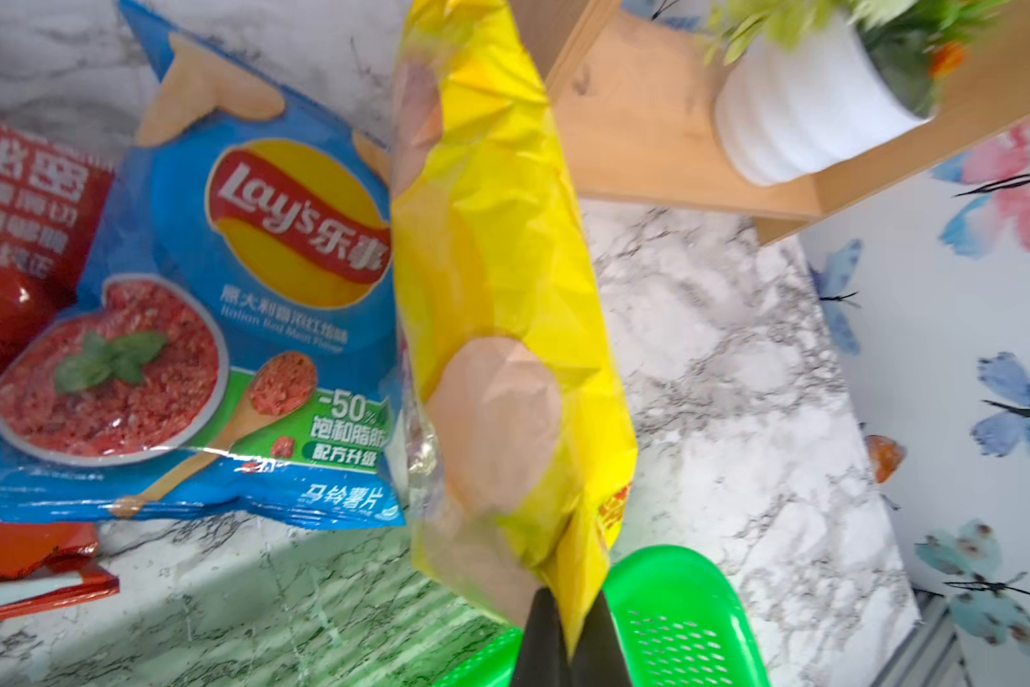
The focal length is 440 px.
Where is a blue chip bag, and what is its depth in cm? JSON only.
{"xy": [206, 393], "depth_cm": 17.0}
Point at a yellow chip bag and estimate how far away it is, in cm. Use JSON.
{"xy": [520, 489], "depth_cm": 8.3}
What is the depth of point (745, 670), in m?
0.26
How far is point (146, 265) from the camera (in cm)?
16.2
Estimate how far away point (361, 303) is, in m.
0.23
